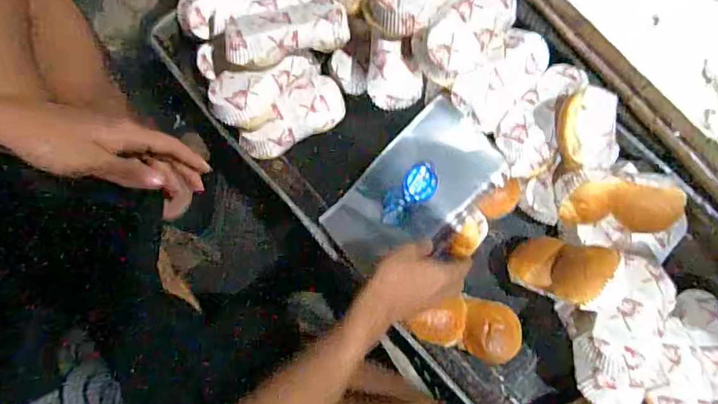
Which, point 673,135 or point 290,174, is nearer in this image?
point 673,135

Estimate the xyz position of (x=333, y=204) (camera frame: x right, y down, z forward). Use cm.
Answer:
(-3.2, 0.2, 61.1)

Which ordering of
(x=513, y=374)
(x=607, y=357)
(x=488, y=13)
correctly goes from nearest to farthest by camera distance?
(x=607, y=357) < (x=488, y=13) < (x=513, y=374)

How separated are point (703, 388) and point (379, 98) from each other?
478mm

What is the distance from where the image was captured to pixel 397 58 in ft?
1.799

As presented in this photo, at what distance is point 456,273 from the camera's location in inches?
18.53

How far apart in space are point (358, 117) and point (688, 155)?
1.281 feet

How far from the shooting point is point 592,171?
0.538 m

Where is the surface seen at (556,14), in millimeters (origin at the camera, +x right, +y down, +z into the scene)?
(236, -224, 552)

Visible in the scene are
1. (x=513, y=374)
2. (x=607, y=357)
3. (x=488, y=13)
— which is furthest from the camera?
(x=513, y=374)

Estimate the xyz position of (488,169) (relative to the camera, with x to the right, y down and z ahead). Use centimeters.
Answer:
(15.0, -3.8, 54.3)

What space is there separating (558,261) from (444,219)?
13.4 cm

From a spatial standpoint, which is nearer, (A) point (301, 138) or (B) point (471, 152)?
(B) point (471, 152)

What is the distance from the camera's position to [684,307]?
1.834ft

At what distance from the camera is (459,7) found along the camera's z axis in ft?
1.695

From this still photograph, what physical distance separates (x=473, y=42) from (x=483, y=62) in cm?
2.5

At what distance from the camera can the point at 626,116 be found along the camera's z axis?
549mm

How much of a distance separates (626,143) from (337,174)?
1.206 ft

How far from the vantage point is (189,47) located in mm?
621

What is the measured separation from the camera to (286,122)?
600 millimetres

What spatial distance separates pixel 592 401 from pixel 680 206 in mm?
235

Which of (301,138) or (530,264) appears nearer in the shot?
(530,264)

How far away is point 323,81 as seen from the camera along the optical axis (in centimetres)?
62.9
